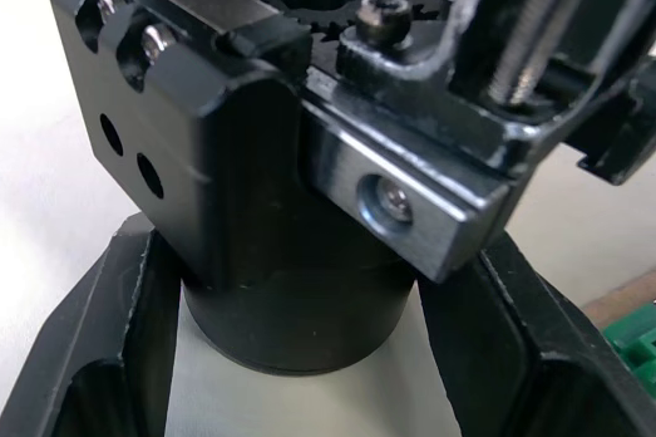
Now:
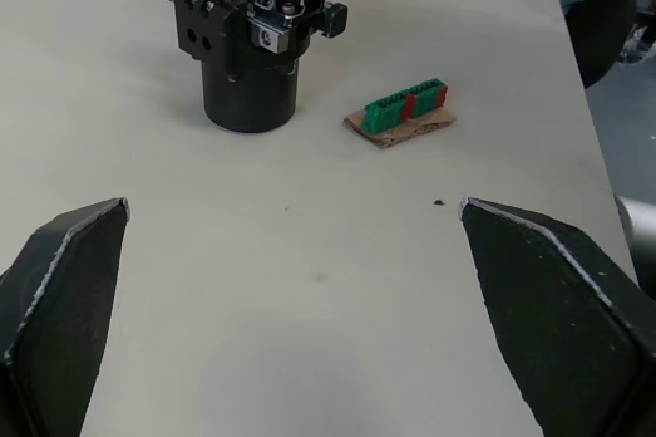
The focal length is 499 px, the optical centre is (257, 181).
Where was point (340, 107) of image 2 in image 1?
hidden
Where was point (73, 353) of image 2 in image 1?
on the gripper
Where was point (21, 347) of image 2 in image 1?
on the gripper
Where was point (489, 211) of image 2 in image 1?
on the gripper
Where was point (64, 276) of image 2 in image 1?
on the gripper
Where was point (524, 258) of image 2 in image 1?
on the gripper
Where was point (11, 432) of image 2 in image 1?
on the gripper
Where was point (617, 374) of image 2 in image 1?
on the gripper
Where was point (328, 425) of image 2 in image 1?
out of view
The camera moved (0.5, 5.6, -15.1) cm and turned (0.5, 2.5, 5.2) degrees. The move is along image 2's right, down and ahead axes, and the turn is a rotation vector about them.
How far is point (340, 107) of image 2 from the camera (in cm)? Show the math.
Match in image 1: hidden, so can't triangulate
Depth by eye ≈ 26.2 cm
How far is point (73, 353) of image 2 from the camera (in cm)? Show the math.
Match in image 1: it moves with the camera, so can't triangulate
Depth by eye ≈ 7.2 cm
